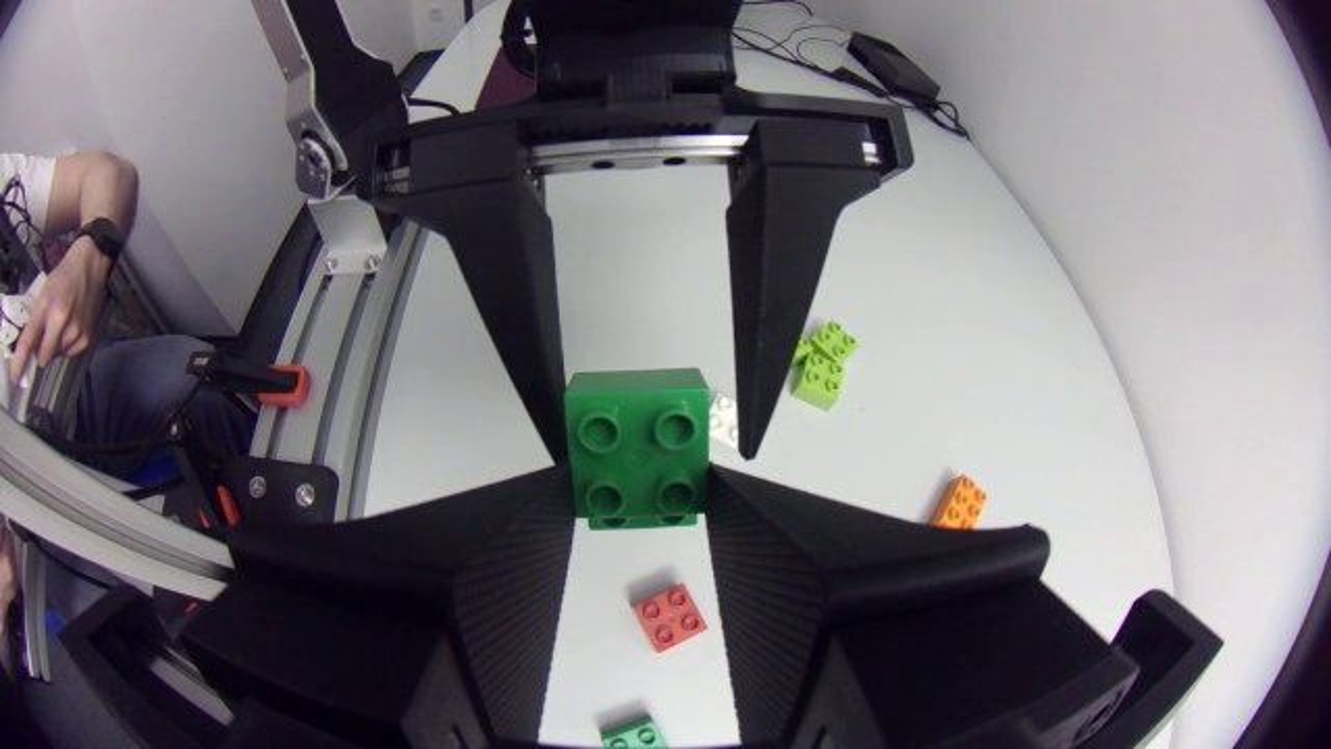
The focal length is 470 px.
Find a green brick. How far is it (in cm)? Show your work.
Location: (637, 450)
Edge pixels: (568, 451), (707, 447)
Size in pixels = √((707 - 568)² + (451 - 447)²) = 139 px
Real size ≈ 3.3 cm
Distance from the camera = focal length × real size / size in pixels = 470 × 3.3 / 139 = 11.2 cm
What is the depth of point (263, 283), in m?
1.199
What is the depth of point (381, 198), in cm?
11.3
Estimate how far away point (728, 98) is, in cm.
10.7
